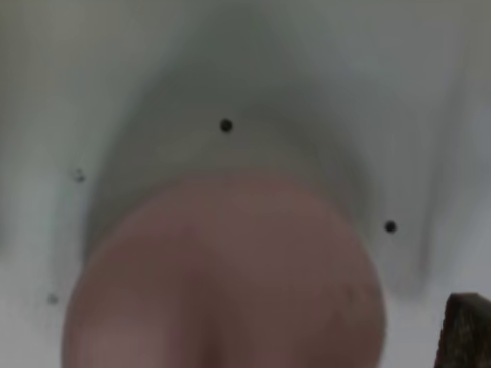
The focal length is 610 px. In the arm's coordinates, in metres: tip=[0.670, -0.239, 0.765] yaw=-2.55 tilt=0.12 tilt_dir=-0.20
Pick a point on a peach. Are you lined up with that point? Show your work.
Peach: at (225, 303)
Going straight down, the gripper lands at: (198, 335)
Error right in the picture ≈ 0.005 m
Error up in the picture ≈ 0.009 m
Picture right, in the arm's axes = (cos(yaw), sin(yaw)) = (cos(-2.55), sin(-2.55)) = (-0.830, -0.558)
Picture up, in the arm's axes = (-sin(yaw), cos(yaw)) = (0.558, -0.830)
Move = error right × picture right + error up × picture up = 0.005 × (-0.830, -0.558) + 0.009 × (0.558, -0.830) = (0.001, -0.010) m
Goal = tip + move = (0.670, -0.239) + (0.001, -0.010) = (0.671, -0.249) m
Length of the move = √(0.001² + (-0.010)²) = 0.010 m
Lined up (within 0.02 m)? 0.010 < 0.02, so yes
